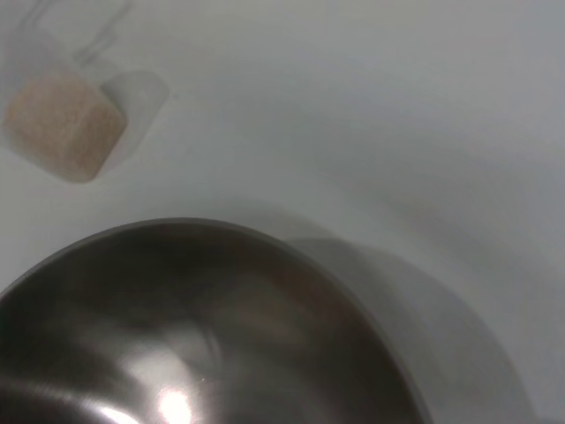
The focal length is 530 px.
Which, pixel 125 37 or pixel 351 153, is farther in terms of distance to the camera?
pixel 125 37

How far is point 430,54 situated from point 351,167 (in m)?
0.087

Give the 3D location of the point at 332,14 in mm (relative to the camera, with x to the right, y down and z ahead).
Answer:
(29, -131, 353)

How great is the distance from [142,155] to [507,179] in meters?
0.219

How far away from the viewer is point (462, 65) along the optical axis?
0.318 meters

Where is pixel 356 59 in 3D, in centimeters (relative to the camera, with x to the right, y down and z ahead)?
(4.2, -9.6, 33.6)

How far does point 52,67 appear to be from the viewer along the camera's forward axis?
1.285 ft

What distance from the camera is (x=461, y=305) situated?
0.878 feet

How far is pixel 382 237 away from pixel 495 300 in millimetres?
64

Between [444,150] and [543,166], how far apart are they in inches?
2.00

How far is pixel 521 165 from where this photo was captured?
0.288 m

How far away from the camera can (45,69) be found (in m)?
0.393

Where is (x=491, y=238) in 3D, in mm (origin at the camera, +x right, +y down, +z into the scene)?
(104, 13, 276)

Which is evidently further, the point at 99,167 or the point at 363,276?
the point at 99,167

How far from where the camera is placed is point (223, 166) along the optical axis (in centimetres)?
32.8

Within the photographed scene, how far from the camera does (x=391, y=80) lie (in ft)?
1.066

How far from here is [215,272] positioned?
0.897ft

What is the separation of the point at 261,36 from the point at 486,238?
196 millimetres

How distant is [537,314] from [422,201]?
0.258 feet

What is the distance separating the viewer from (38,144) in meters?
0.328

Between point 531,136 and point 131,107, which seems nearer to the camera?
point 531,136
